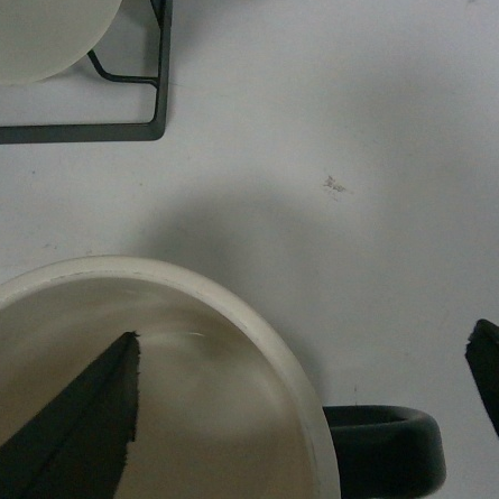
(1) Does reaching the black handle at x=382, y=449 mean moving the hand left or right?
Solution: right
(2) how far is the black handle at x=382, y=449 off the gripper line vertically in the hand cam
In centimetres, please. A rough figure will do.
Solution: 2 cm down
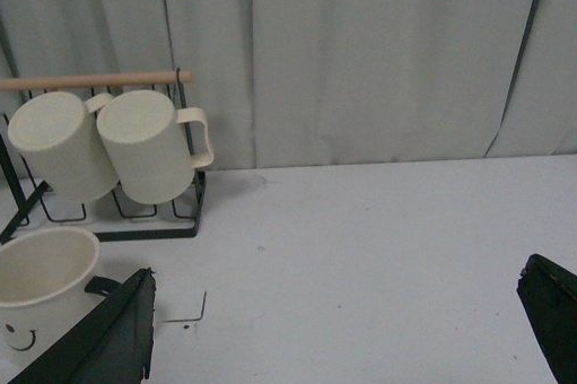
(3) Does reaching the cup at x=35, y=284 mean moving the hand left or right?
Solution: left
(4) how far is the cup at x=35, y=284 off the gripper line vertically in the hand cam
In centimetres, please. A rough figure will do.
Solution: 21 cm down
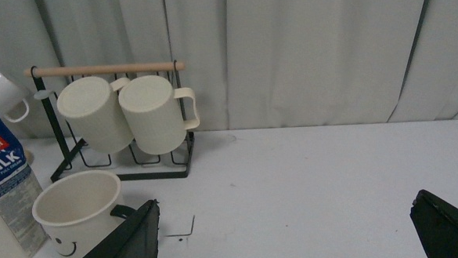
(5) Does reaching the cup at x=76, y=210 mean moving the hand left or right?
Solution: left
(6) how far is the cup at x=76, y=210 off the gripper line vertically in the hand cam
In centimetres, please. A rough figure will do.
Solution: 21 cm down
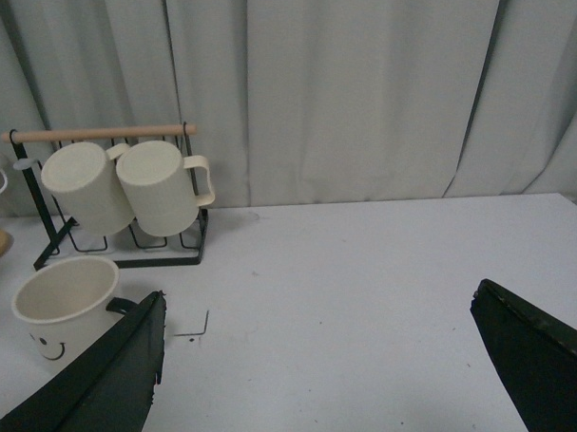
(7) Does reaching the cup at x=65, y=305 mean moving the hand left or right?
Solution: left
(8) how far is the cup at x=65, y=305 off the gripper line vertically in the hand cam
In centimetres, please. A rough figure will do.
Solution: 21 cm down
